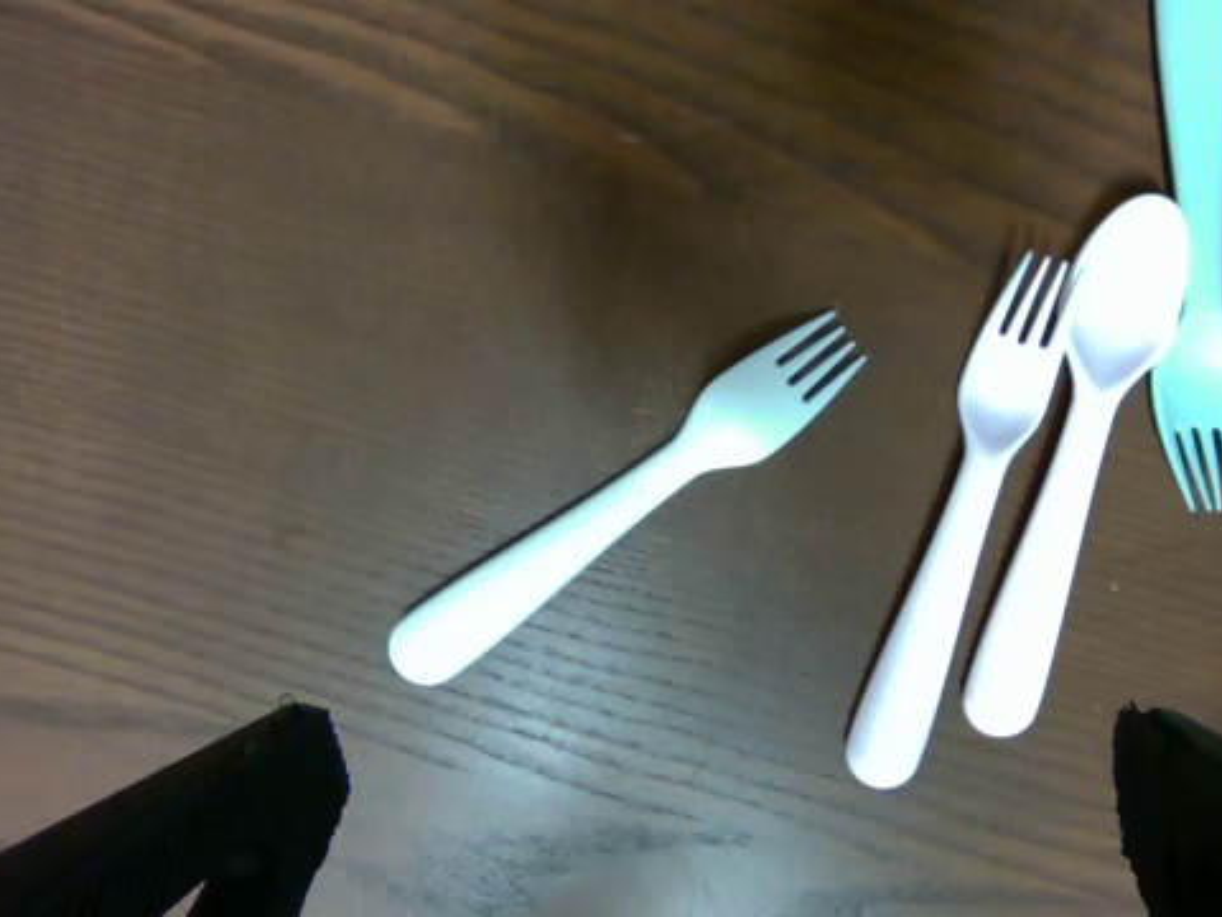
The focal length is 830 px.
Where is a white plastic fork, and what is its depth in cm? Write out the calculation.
Location: (772, 393)
Edge pixels: (400, 674), (846, 339)
Apparent size = sqrt((846 - 400)**2 + (674 - 339)**2) = 558 px
Real size ~ 16.0 cm
Depth = focal length * real size / apparent size = 830 * 16.0 / 558 = 23.8 cm
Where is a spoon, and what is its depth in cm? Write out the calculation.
Location: (1129, 271)
Edge pixels: (1011, 735), (1151, 195)
Apparent size = sqrt((1151 - 1011)**2 + (735 - 195)**2) = 558 px
Real size ~ 16.0 cm
Depth = focal length * real size / apparent size = 830 * 16.0 / 558 = 23.8 cm
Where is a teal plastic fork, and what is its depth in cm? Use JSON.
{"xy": [1197, 378], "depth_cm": 23.9}
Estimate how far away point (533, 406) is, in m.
0.234
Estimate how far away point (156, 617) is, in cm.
23.4
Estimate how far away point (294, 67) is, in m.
0.222
